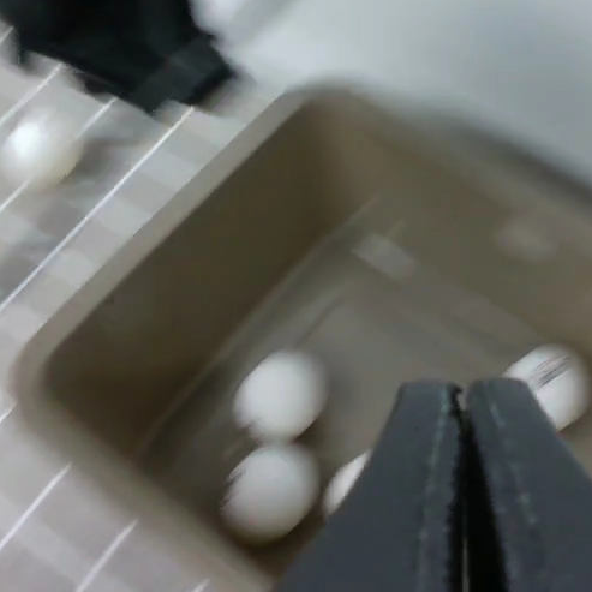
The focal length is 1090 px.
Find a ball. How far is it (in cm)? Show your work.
Position in the image: (271, 485)
Edges: (232, 530), (309, 453)
Apparent size = sqrt((309 - 232)^2 + (530 - 453)^2) = 109 px
True size: about 5.2 cm
Depth = focal length * true size / apparent size = 1090 * 5.2 / 109 = 52.0 cm
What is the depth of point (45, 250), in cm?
66.3
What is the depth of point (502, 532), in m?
0.09
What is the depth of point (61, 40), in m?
0.40
